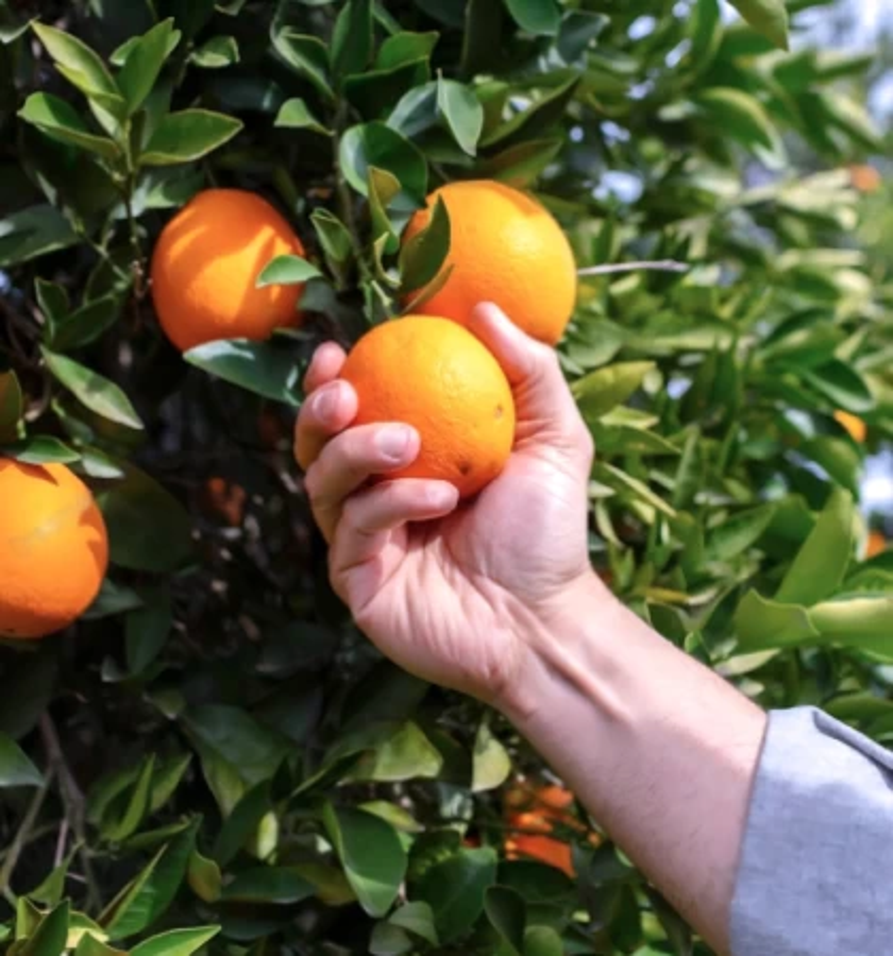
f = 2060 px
**Question:** Please check if the orange located at (436, 398)'s width goes beyond 40 mm. Reply YES or NO.
**Answer:** YES

**Question:** please estimate depth for the green leaf located at (254, 366)
A rough figure will do.
**Answer:** The camera is 864 mm from the green leaf located at (254, 366).

